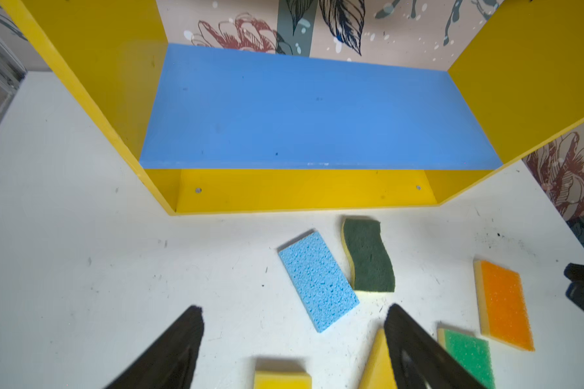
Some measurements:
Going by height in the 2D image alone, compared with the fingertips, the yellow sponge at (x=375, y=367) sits lower.
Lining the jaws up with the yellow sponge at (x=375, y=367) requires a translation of 11 centimetres to the right and 24 centimetres down.
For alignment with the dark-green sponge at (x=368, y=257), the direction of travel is right.
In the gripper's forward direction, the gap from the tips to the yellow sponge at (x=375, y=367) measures 10 centimetres.
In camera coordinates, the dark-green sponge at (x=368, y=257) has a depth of 36 centimetres.
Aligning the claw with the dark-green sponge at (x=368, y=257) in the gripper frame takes 12 centimetres to the right and 17 centimetres down.
